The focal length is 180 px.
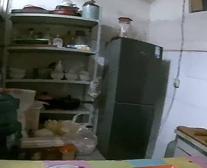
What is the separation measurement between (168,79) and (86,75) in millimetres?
1017

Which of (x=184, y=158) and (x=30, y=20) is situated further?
(x=30, y=20)

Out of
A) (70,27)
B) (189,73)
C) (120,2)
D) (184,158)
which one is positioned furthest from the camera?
(120,2)

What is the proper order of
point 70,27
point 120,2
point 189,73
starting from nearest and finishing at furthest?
point 189,73 → point 70,27 → point 120,2

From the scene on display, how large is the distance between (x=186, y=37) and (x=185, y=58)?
0.263 meters

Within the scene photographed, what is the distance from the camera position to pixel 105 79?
2.271 m

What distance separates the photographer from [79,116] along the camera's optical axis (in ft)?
6.985

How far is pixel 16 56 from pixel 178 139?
1.850 meters

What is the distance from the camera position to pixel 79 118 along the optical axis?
2139 mm

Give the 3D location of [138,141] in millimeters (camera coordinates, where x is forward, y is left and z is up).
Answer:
(2178, -448, -692)

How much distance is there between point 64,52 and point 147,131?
137.8 centimetres

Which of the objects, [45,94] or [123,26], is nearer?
[45,94]

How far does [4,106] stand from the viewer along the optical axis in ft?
2.819

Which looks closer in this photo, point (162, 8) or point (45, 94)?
point (45, 94)

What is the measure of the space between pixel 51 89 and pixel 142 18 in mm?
1698

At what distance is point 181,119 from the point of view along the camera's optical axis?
1.947 metres

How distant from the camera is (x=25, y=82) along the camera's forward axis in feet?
6.450

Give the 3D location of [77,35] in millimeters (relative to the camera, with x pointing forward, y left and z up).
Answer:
(2210, 294, 617)

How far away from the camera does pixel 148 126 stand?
87.09 inches

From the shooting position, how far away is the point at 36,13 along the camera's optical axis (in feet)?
5.853

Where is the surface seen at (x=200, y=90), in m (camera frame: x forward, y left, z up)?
(1.743, -1.009, 0.003)

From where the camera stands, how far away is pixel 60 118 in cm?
205.3

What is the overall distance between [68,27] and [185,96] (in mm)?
1595
